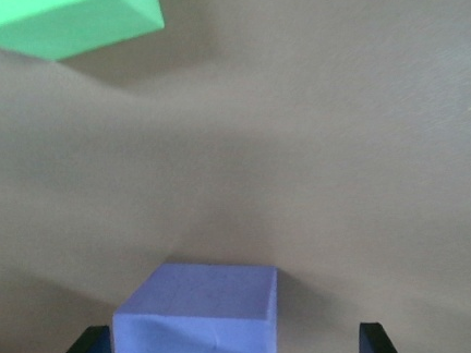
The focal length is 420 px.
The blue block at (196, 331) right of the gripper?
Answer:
no
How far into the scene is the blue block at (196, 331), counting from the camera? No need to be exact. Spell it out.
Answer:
one hundred fifty-nine millimetres
